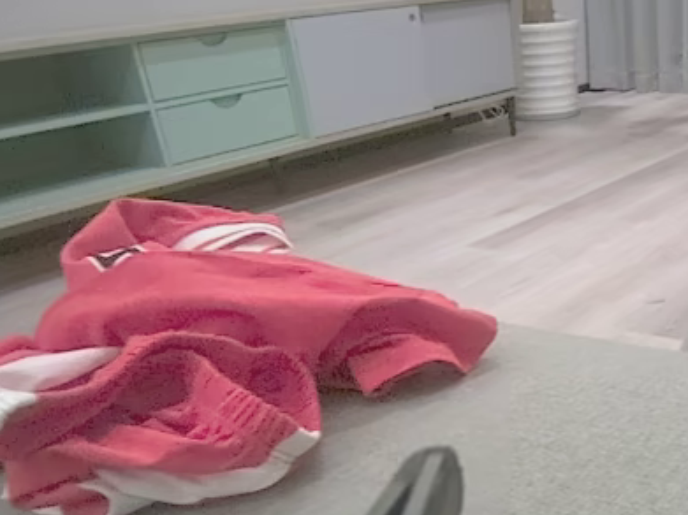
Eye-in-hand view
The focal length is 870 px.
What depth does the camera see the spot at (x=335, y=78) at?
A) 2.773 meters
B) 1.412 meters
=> A
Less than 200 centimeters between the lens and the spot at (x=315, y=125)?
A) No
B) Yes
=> A
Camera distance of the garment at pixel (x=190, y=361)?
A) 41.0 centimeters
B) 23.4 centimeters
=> A
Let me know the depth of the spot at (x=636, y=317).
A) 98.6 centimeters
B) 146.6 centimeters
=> B
